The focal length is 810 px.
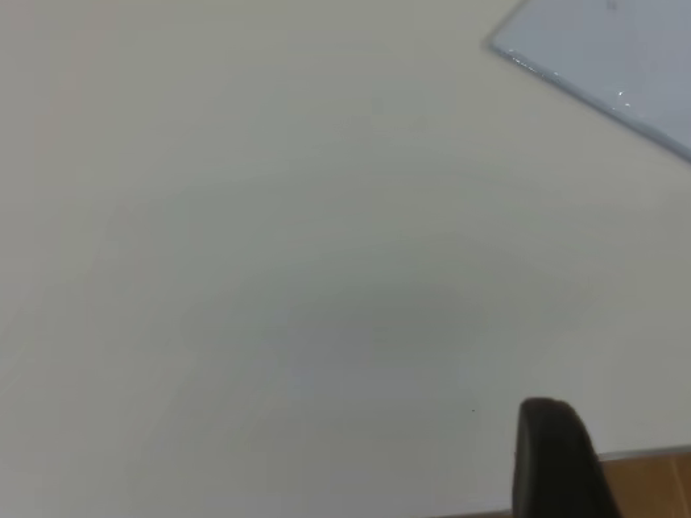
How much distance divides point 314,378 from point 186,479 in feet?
0.29

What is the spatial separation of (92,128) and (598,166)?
0.35m

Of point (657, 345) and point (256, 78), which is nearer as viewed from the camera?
point (657, 345)

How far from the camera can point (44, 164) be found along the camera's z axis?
1.851 feet

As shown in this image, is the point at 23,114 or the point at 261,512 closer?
the point at 261,512

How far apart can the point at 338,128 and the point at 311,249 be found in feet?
0.31

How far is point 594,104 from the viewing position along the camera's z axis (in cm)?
55.1

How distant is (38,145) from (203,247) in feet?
0.48

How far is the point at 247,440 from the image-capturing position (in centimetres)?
46.2

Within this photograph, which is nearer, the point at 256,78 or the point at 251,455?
the point at 251,455

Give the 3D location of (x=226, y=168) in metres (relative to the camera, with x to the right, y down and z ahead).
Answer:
(-0.080, -0.062, 0.552)

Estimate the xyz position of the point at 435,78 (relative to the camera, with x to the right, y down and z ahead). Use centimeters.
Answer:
(6.4, -12.8, 57.3)

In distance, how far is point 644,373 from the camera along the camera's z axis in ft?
1.52

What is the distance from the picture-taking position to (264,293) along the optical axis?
19.89 inches

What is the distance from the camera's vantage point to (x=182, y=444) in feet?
1.52

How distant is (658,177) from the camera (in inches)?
20.52

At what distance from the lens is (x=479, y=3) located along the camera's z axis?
0.60m

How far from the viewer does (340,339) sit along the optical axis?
48.7 centimetres

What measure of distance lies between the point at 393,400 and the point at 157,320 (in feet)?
0.50

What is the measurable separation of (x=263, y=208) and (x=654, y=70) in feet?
0.94

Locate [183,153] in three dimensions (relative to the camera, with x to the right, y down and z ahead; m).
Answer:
(-0.110, -0.072, 0.560)
